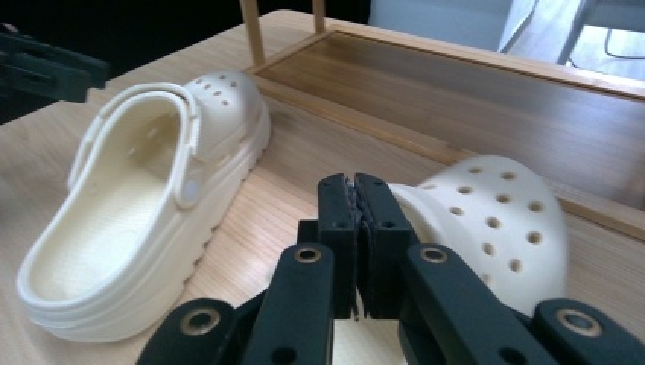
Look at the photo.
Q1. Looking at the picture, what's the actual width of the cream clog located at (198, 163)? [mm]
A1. about 112 millimeters

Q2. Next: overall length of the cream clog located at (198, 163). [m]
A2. about 0.238 meters

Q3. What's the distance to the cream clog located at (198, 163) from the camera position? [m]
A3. about 0.236 meters

